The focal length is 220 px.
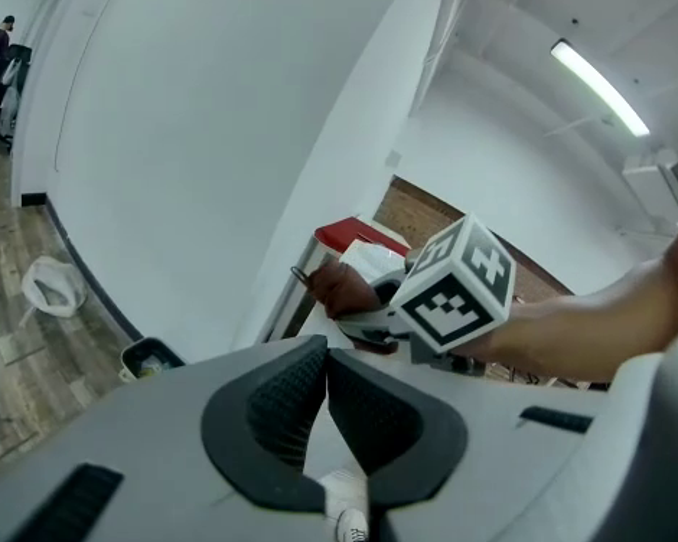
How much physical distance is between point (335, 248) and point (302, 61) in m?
0.634

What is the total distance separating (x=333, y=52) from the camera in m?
0.323

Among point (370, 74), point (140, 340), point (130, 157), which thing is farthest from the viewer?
point (140, 340)

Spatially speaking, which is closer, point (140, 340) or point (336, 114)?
point (336, 114)

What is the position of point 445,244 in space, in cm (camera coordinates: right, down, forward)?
(8.3, -2.0, 16.1)

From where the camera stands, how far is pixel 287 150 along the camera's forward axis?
40.2 cm

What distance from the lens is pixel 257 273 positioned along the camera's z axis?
19.64 inches

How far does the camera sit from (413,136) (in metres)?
2.359

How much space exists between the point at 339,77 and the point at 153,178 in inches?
23.25

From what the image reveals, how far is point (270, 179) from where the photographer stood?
427mm

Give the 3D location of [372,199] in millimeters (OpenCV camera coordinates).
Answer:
(420, -864, 2540)

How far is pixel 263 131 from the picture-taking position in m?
0.397

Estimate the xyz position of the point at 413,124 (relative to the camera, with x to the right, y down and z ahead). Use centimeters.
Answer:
(96.6, -181.6, 231.2)

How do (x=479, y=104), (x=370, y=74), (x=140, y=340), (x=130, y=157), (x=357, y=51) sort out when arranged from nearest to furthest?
1. (x=357, y=51)
2. (x=370, y=74)
3. (x=130, y=157)
4. (x=140, y=340)
5. (x=479, y=104)

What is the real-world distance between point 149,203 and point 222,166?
320 millimetres

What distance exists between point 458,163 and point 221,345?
3000 mm

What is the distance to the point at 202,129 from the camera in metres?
0.416

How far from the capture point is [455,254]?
135 millimetres

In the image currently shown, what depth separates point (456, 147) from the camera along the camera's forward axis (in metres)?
2.305

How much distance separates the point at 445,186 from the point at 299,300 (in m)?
2.406

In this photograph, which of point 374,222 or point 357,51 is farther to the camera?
point 374,222

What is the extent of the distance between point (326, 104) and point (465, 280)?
42.4 centimetres

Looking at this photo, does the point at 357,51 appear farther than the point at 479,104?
No
